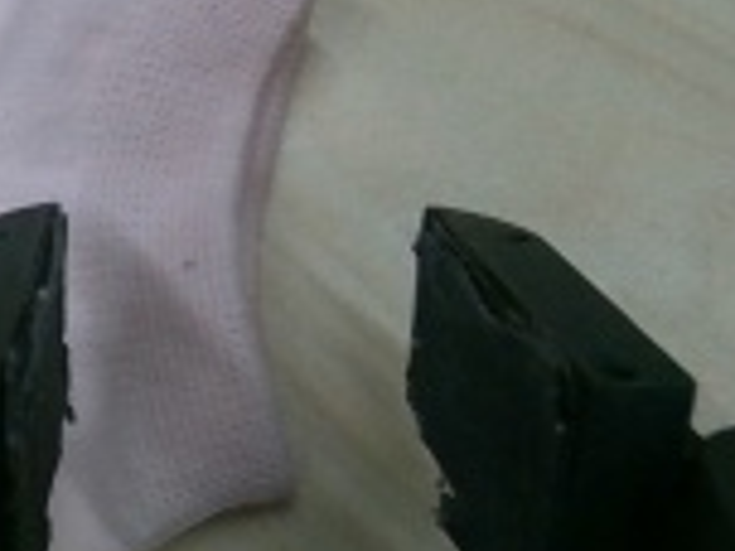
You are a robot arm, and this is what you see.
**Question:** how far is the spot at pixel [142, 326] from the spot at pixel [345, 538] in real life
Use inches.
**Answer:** Approximately 1.3 inches.

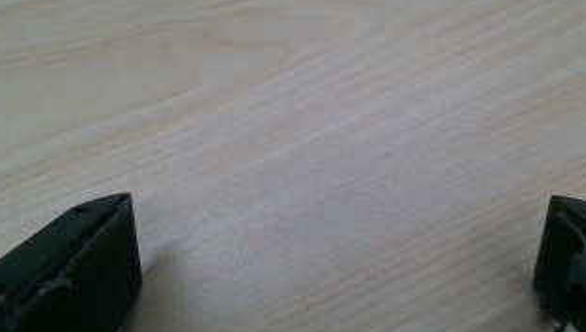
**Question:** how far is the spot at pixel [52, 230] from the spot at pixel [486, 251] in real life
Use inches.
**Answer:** Approximately 3.7 inches.

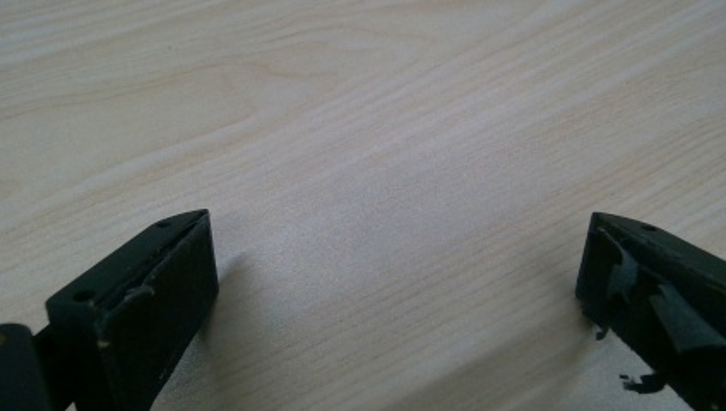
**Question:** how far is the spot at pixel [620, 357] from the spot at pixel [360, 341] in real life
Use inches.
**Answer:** Approximately 2.5 inches.

